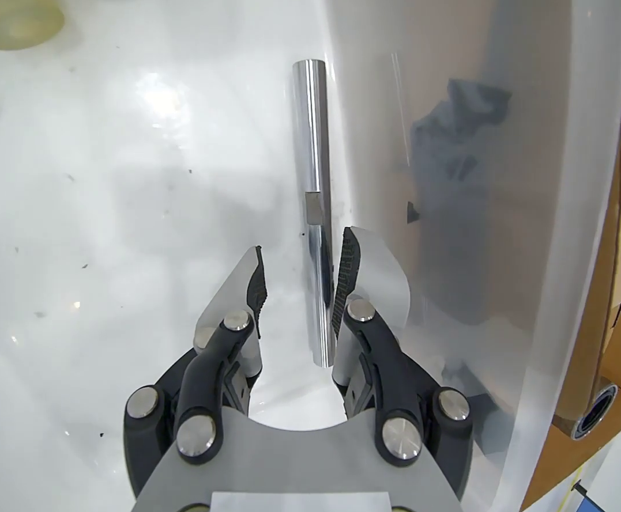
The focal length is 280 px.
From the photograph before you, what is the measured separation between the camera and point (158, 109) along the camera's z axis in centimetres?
10.9

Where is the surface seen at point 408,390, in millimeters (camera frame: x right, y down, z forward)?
(23, 33, 69)

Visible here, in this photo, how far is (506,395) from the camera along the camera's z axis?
0.296ft

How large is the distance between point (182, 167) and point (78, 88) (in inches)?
1.74

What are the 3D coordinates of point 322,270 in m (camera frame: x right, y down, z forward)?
(0.003, 0.008, 0.146)

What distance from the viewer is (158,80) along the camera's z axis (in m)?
0.11

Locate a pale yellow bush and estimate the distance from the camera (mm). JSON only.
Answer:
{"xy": [11, 15], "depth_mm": 76}

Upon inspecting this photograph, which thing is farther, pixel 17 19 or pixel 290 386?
pixel 290 386

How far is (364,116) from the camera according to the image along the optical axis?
0.399 feet

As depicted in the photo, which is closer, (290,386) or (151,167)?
(151,167)

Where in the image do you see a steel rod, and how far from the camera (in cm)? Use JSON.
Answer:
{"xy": [311, 171], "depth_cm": 12.8}

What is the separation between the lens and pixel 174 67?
0.11 meters

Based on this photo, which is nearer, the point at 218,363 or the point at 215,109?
the point at 218,363

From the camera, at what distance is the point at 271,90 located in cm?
11.9

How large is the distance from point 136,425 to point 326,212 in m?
0.10

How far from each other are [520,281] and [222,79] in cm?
12.9

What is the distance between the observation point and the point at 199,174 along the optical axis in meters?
0.12

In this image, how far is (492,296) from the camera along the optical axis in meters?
0.09

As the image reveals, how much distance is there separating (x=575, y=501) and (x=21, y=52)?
4161 millimetres

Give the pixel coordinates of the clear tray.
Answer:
(565,239)
